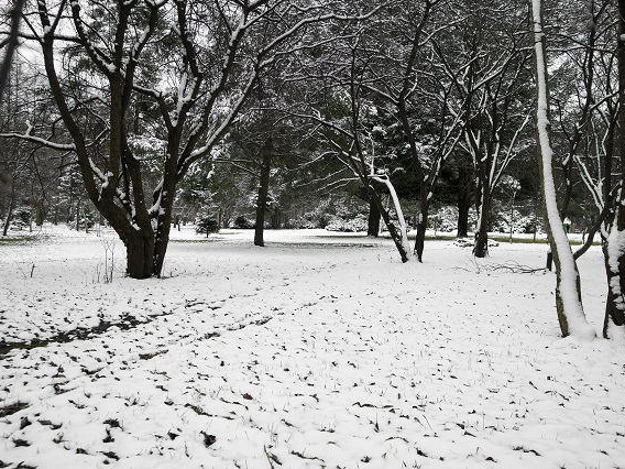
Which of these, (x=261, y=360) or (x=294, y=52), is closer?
(x=261, y=360)

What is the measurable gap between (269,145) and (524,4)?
10.7 m

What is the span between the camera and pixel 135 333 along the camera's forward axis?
5.17 metres

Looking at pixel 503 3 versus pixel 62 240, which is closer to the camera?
pixel 503 3

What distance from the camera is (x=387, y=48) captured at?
11.1 meters

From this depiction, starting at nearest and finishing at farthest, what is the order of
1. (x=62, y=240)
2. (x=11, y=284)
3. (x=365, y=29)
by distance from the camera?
(x=11, y=284) → (x=365, y=29) → (x=62, y=240)

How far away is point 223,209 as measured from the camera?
43052 mm

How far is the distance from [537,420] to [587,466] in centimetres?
59

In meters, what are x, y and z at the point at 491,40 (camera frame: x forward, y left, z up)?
(11.46, -5.38, 5.83)

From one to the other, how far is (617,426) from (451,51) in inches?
491

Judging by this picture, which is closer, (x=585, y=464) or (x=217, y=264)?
(x=585, y=464)

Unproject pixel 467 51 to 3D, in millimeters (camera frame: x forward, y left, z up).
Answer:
(12532, -5073, 6005)

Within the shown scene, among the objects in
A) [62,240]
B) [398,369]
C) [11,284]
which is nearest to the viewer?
[398,369]

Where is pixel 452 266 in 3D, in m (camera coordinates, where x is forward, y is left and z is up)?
(11.52, -4.23, -0.98)

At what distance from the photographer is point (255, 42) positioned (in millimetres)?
11286

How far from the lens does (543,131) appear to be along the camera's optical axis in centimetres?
517

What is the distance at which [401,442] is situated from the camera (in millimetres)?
2754

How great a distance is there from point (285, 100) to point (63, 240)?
17.8 meters

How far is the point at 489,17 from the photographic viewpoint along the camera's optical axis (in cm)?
946

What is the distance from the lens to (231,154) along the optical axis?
1891 cm

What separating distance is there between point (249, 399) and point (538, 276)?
9575 millimetres

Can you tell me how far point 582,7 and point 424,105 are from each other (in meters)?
6.78

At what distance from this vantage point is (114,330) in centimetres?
526
